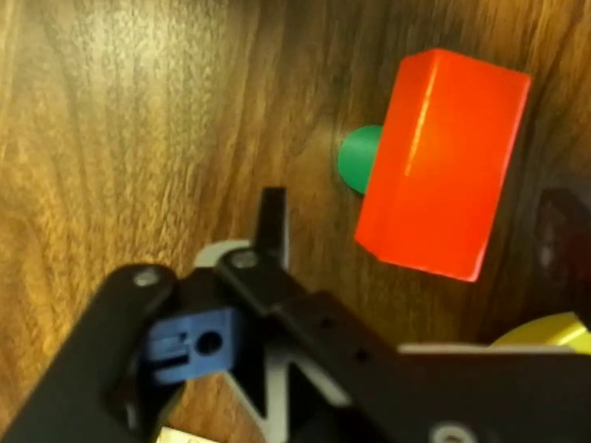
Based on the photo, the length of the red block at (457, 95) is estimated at six centimetres.
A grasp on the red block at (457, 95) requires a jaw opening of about four centimetres.
